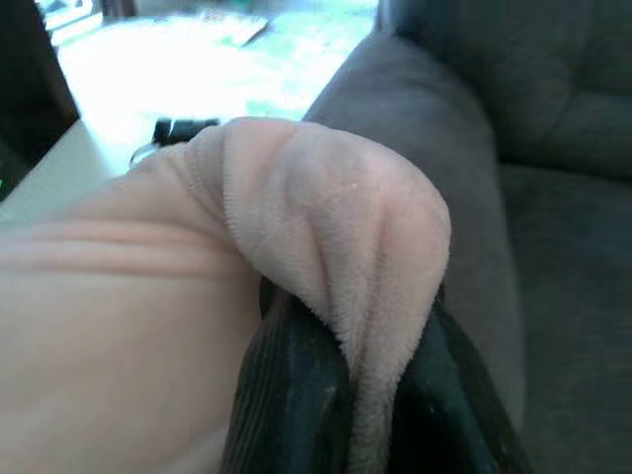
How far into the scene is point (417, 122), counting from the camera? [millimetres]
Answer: I'd estimate 454 millimetres.
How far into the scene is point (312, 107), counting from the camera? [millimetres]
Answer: I'd estimate 492 millimetres.
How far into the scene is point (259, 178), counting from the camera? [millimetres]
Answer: I'd estimate 80 millimetres.
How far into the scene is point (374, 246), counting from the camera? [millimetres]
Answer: I'd estimate 60 millimetres.
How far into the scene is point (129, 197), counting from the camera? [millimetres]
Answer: I'd estimate 109 millimetres.
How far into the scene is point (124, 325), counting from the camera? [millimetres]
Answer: I'd estimate 101 millimetres.
